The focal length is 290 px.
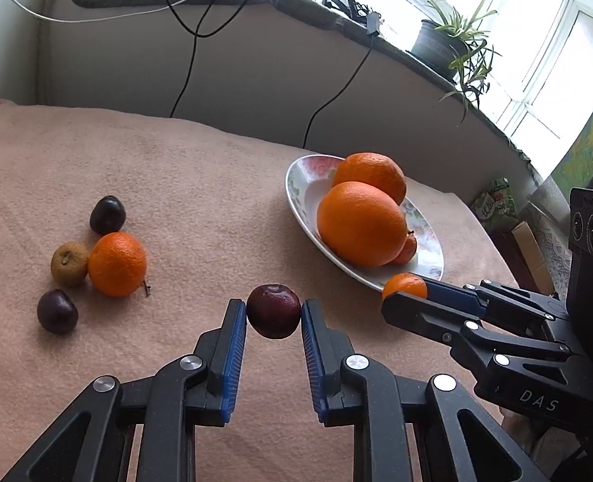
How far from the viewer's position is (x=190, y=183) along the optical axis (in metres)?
0.23

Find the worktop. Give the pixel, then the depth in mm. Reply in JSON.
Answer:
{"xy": [186, 183], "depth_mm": 233}

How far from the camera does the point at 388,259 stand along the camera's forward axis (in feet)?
0.74

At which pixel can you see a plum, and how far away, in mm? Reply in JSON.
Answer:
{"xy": [274, 311], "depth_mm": 118}

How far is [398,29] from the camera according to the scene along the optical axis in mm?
1030

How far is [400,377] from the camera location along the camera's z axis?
0.08m

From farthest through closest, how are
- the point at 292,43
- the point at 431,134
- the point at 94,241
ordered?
the point at 431,134 > the point at 292,43 > the point at 94,241

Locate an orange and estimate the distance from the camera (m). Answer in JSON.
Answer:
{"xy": [117, 264], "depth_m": 0.133}

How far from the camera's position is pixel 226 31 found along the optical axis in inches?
13.16

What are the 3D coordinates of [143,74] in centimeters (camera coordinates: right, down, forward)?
(-22.9, -25.5, 34.3)

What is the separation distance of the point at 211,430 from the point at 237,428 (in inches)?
0.54

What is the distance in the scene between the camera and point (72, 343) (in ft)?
0.37

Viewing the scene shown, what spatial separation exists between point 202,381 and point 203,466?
76mm

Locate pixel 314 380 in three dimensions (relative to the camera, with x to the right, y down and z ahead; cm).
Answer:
(0.6, 4.3, 8.3)

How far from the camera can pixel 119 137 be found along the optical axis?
9.19 inches

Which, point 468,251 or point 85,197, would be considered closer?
point 85,197

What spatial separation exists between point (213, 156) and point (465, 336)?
265mm

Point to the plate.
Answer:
(303,197)

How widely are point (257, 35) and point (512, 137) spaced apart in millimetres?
2141

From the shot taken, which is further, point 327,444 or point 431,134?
point 431,134

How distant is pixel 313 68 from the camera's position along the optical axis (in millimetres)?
418
